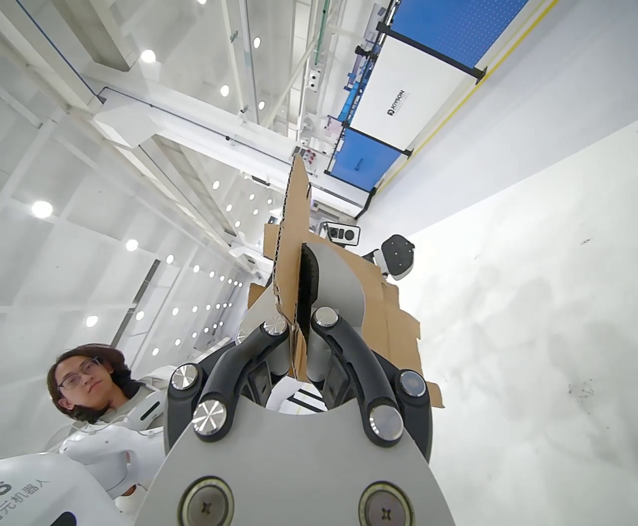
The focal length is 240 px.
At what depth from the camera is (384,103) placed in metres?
3.009

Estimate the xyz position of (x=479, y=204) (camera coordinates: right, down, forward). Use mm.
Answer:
(357, -110, 475)

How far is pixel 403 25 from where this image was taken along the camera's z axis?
217.2cm

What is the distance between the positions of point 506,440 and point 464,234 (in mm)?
364

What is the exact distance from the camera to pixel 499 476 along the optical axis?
0.234 meters

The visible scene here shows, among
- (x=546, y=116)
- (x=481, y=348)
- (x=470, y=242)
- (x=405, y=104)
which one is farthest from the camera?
(x=405, y=104)

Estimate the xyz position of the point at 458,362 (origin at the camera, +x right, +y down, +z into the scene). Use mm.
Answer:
(242, 167, 368)

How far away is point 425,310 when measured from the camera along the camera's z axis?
517mm

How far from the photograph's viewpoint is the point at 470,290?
0.406m

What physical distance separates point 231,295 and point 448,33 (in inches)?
272.71

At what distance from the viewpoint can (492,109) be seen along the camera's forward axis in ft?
6.084

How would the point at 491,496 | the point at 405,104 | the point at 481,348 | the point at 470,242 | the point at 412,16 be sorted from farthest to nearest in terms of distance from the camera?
the point at 405,104, the point at 412,16, the point at 470,242, the point at 481,348, the point at 491,496

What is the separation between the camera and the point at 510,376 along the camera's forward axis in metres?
0.276

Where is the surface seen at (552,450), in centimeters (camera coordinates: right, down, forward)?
(23.5, 18.4, 19.8)

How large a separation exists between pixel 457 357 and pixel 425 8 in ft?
9.982

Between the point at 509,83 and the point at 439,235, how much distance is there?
7.179ft

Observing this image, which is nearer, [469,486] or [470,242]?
[469,486]

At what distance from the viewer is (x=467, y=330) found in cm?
37.6

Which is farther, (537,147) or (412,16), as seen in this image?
(412,16)

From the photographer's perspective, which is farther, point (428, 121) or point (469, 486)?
point (428, 121)

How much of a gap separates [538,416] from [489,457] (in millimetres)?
79

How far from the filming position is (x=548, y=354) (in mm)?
242

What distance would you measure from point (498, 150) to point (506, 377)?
6.406 ft
